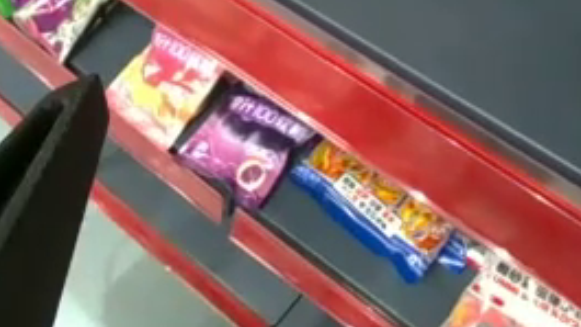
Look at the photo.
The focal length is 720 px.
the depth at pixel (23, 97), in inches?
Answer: ~50.4in
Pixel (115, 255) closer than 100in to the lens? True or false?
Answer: True
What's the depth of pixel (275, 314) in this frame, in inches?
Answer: ~42.5in
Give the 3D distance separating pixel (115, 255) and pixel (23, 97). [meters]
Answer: ~0.322m
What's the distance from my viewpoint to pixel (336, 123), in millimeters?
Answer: ~310mm
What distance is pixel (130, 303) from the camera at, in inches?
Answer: ~48.3in
